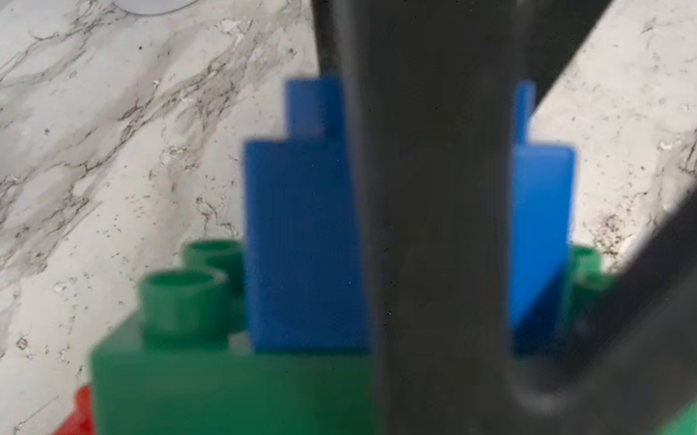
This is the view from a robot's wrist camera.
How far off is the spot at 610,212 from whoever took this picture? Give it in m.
Looks like 0.276 m.

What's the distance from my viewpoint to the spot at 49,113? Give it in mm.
About 385 mm.

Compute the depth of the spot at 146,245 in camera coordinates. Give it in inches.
The depth is 12.4 in.

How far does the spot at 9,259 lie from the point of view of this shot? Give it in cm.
Estimated at 32.7 cm.

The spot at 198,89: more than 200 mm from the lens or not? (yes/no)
yes

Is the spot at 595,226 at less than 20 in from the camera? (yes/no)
yes

